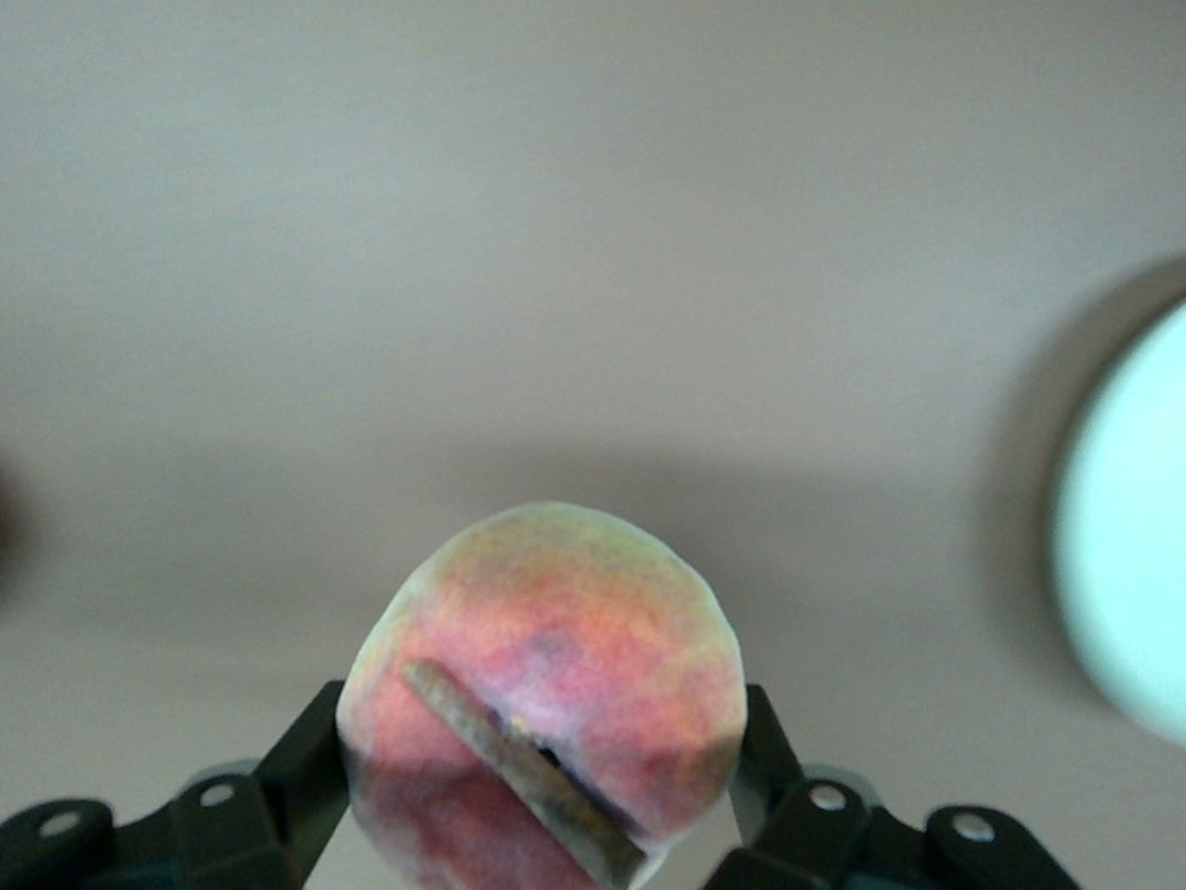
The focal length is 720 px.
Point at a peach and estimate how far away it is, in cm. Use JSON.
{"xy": [590, 640], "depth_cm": 12.2}
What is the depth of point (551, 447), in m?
0.298
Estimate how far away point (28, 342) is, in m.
0.270
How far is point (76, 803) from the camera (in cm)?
10.5
